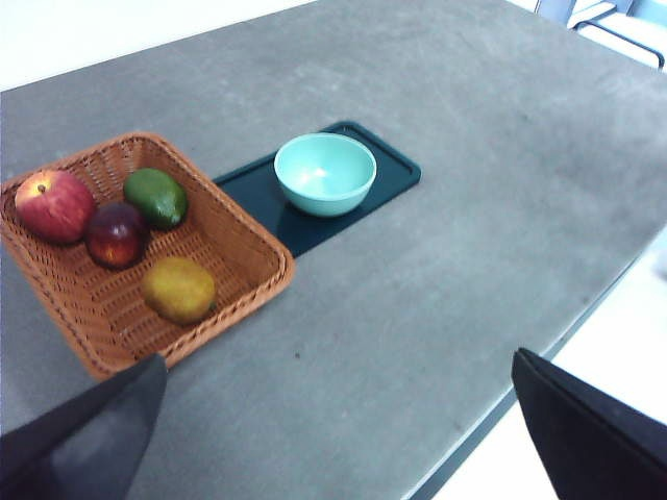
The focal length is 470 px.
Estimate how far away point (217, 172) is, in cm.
62.4
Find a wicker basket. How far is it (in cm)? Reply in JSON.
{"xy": [94, 302], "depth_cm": 46.5}
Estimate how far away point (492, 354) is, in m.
0.47
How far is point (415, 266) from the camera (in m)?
0.54
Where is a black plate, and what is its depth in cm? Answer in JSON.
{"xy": [251, 184], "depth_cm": 60.9}
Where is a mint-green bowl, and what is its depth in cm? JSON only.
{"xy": [325, 171], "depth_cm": 61.4}
